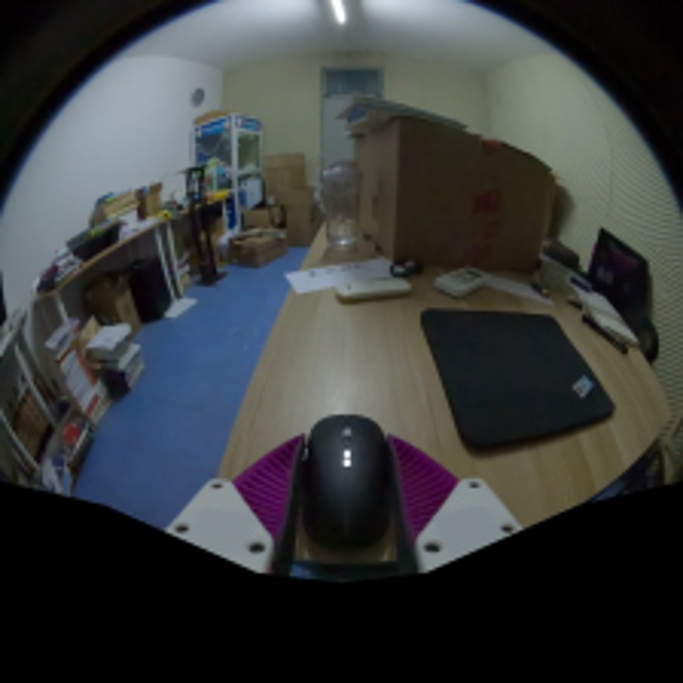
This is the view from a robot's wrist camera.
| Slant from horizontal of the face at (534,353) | 2° |
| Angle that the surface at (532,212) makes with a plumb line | 1° |
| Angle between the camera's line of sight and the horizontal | 37° |
